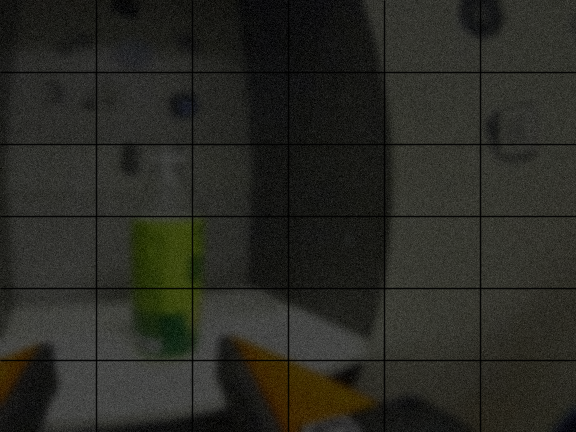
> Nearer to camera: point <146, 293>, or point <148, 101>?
point <146, 293>
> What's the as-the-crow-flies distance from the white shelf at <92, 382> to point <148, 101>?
40.3 cm
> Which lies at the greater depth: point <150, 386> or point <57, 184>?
point <57, 184>
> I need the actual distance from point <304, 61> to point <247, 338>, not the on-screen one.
36.2 cm
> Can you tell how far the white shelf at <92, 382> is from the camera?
21.3 cm
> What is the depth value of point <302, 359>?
29.7 cm
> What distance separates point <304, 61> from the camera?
40.4 cm
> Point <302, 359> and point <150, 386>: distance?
13.3 cm
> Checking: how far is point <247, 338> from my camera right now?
33.6 cm
